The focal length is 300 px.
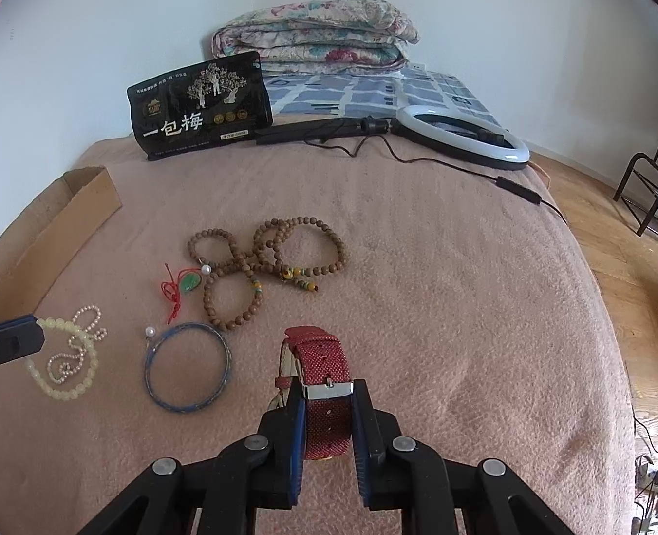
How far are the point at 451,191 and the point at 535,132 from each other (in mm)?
1501

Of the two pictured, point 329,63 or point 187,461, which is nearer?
point 187,461

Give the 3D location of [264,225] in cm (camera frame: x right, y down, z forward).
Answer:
(-6.1, -4.1, 28.0)

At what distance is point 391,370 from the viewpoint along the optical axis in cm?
18.4

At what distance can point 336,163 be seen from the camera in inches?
14.88

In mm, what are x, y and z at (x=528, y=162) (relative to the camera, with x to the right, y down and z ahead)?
(338, -192, 410)

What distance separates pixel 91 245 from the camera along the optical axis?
0.29 metres

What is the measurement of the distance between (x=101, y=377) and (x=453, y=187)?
1.366 feet

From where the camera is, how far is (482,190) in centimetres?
34.3

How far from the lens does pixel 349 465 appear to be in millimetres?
143

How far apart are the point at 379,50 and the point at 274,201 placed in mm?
929

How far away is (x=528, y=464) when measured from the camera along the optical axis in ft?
0.43

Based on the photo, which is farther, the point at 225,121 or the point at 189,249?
the point at 225,121

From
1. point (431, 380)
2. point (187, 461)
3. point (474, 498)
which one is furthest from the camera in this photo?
point (431, 380)

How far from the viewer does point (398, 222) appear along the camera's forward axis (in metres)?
0.29

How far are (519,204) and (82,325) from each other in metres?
0.51

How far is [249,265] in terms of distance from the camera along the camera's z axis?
24.2cm

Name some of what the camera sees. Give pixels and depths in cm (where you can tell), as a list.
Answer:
- pale bead bracelet (63, 363)
- red-strapped watch (321, 363): 11.0 cm
